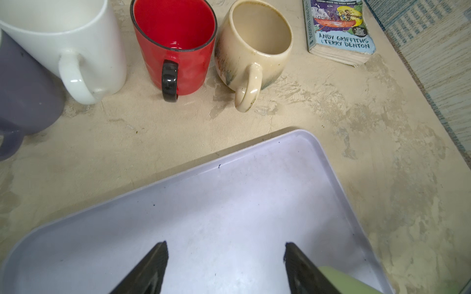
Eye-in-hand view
The red mug at (175, 26) sits on which side of the fingers, left or right?
=> left
The book at (339, 39) sits on which side of the fingers, left or right?
=> right
find the forward offset of the red mug at (175, 26) from the fingertips along the gripper's axis
(in inches)
=> approximately 8.0 in
How much distance separates the camera from the book at (339, 39)? (in inches)
=> approximately 13.4 in
Per the end effector's camera, does it need to go up or down to point at the book at (339, 39)?
=> up
